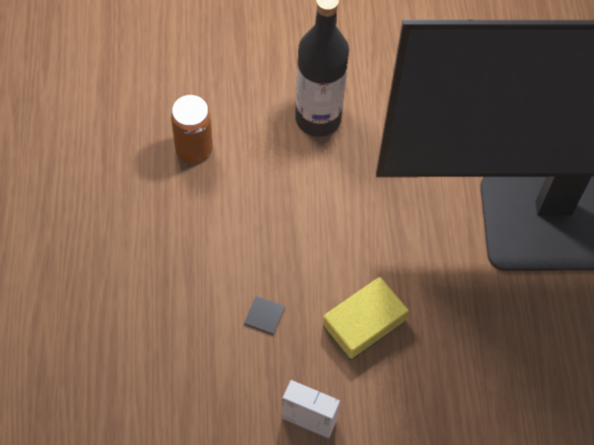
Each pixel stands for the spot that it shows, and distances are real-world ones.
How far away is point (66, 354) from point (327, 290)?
395 mm

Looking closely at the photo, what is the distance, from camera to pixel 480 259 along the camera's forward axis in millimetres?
1779

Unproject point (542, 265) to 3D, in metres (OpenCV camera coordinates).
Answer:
(0.373, 0.065, 1.765)

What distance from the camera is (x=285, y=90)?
1.91 m

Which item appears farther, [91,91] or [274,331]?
[91,91]

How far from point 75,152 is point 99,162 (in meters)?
0.04

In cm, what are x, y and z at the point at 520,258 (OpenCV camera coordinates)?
(34.0, 5.4, 177.0)

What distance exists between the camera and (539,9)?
2.00m

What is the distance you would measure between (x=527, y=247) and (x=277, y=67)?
51.1cm

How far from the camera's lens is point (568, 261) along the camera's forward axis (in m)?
1.77

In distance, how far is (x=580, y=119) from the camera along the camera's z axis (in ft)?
5.05

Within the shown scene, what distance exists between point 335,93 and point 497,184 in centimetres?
29.7

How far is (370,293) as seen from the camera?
1704 mm

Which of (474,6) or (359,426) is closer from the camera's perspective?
(359,426)

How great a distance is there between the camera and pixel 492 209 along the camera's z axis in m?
1.81

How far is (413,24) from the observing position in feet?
4.43

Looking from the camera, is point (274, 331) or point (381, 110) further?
point (381, 110)
